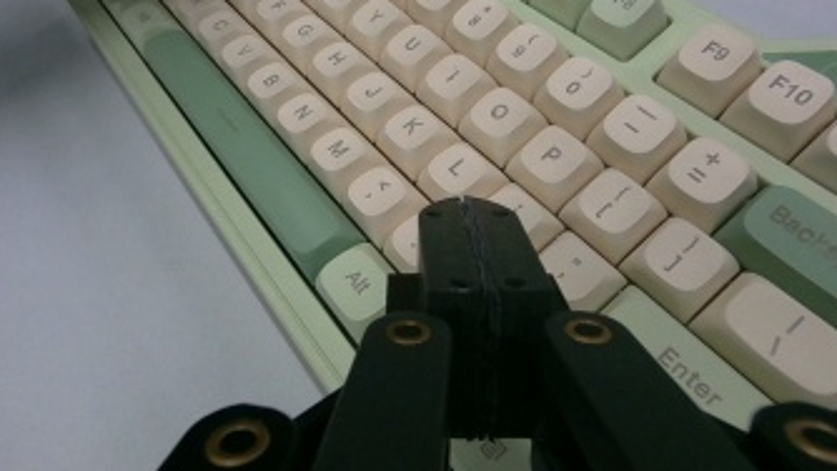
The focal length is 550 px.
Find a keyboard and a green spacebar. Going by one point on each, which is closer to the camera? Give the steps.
Keyboard: pixel (387, 63), depth ≈ 16.6 cm
Green spacebar: pixel (306, 221), depth ≈ 14.1 cm
Depths: 14.1 < 16.6
Answer: green spacebar
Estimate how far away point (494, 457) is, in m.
0.10
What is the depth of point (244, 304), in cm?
16.3
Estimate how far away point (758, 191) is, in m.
0.12
